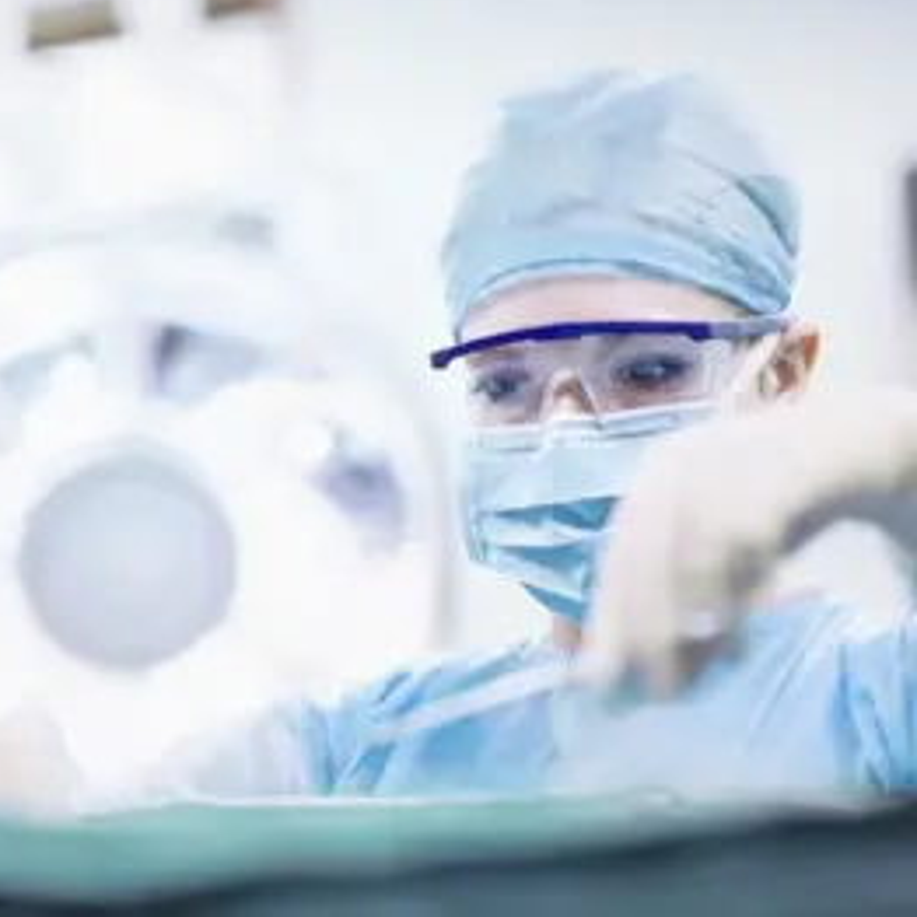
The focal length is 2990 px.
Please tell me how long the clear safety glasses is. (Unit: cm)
20 centimetres.
